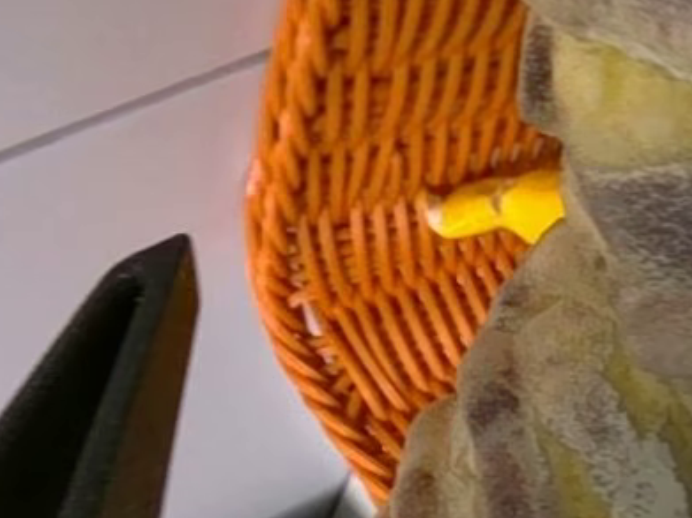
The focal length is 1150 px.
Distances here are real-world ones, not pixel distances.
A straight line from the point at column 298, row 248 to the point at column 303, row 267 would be 6mm long.
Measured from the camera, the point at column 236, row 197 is 267mm away.
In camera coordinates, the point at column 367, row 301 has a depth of 277mm.
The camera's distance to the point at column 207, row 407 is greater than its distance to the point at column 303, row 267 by 88mm.
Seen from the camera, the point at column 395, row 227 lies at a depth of 272mm.
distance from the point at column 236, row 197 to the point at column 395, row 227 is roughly 38mm
